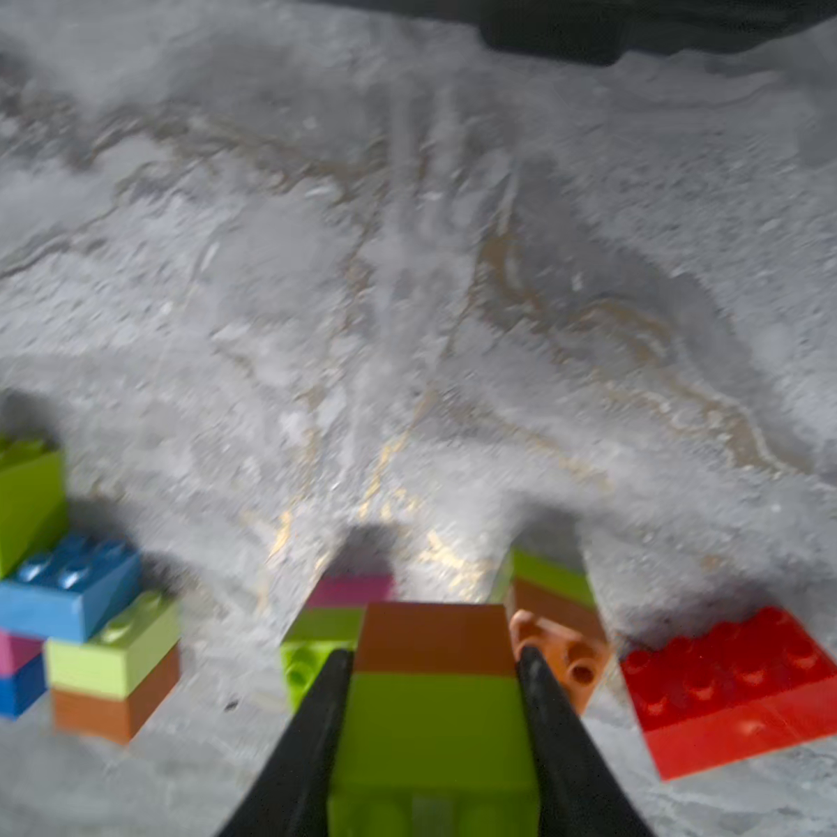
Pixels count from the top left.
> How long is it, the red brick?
6.3 centimetres
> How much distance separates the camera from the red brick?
15.3 centimetres
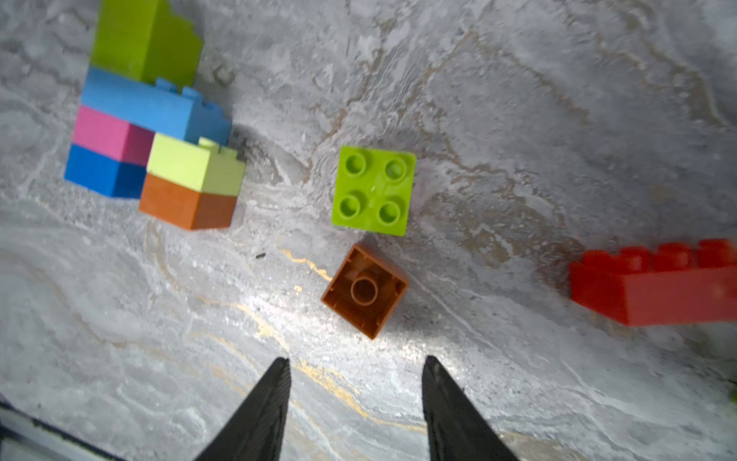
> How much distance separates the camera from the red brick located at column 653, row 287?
10.1 centimetres
